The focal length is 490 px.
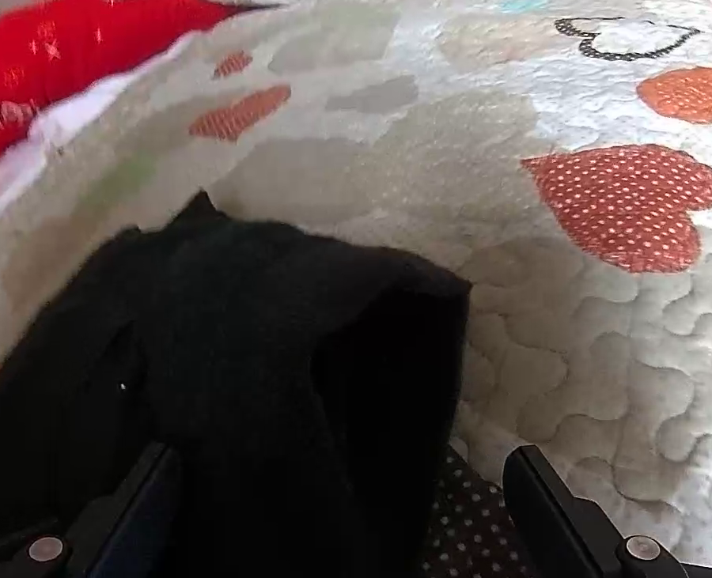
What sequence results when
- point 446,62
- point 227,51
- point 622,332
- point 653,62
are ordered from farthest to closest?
point 227,51 > point 446,62 > point 653,62 > point 622,332

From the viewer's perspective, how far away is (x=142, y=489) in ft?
0.29

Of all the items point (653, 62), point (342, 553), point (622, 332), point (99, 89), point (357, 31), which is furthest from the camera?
point (99, 89)

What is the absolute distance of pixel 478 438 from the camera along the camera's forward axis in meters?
0.14

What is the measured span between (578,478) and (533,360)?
45mm

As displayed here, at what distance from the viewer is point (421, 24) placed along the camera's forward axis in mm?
415

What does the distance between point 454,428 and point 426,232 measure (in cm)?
9.5

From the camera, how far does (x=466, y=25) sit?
386 mm

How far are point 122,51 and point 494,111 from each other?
2.204 ft

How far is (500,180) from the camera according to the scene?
0.23 metres

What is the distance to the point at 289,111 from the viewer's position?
1.151 ft

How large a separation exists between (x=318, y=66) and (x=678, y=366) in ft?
1.23

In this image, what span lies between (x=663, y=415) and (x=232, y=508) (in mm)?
130

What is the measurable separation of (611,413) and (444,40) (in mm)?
344

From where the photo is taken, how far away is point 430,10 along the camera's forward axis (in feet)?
1.45

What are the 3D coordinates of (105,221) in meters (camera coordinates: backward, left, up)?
(-0.327, 0.186, 0.052)

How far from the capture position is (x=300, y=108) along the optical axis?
350 millimetres

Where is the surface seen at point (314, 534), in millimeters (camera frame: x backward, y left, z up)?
(-105, 10, -58)

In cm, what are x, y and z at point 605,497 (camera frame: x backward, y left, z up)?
(-11.8, -7.3, -5.9)

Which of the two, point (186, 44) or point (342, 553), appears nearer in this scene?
point (342, 553)

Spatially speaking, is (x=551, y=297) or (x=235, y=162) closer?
(x=551, y=297)

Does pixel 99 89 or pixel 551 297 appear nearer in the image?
pixel 551 297

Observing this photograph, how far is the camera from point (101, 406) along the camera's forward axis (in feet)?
0.41
